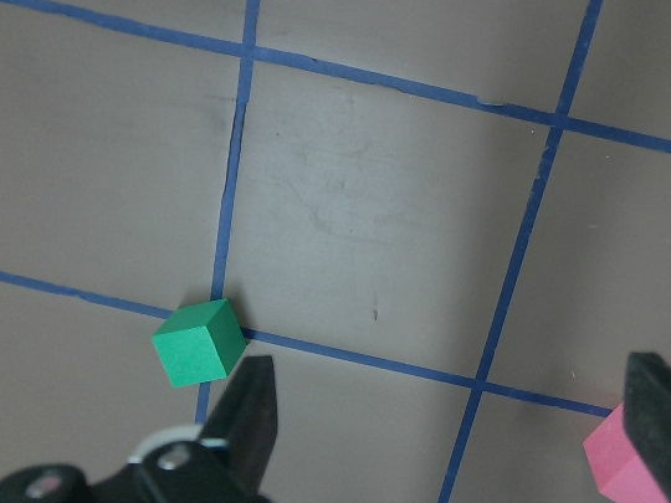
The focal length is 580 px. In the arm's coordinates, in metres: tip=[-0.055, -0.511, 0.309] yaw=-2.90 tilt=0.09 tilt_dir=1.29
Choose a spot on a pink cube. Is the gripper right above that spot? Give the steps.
Pink cube: pixel (623, 476)
Spot straight below the gripper: (447, 163)
Error right in the image ≈ 0.136 m
Error up in the image ≈ -0.236 m
Image right, in the arm's axes = (cos(yaw), sin(yaw)) = (cos(-2.90), sin(-2.90)) = (-0.971, -0.239)
Image up, in the arm's axes = (-sin(yaw), cos(yaw)) = (0.239, -0.971)
Move = error right * image right + error up * image up = 0.136 * (-0.971, -0.239) + (-0.236) * (0.239, -0.971) = (-0.188, 0.197) m
Goal = tip + move = (-0.055, -0.511) + (-0.188, 0.197) = (-0.243, -0.314) m
Length of the move = sqrt((-0.188)^2 + 0.197^2) = 0.272 m
Lined up (within 0.02 m)? 0.272 >= 0.02, so no
